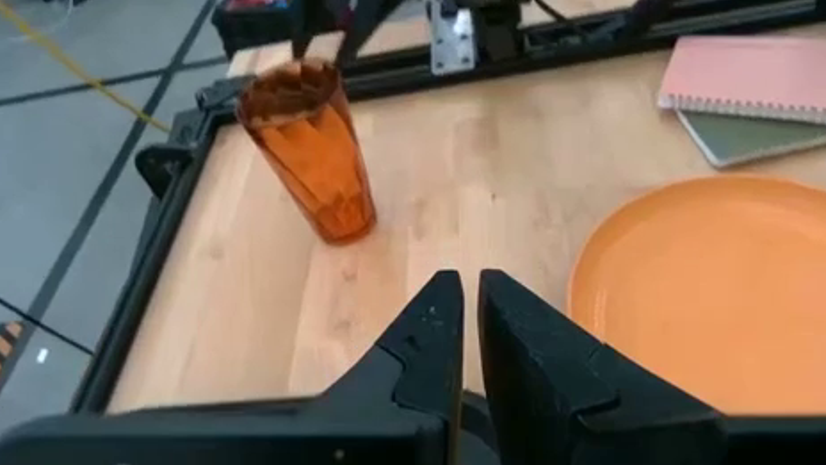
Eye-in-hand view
The plate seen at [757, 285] — how far ahead of the fingertips along the approach axis, in cm? Number only. -> 29.9
How far apart are the fingertips and the cup, in cm? Number only. -> 40.9
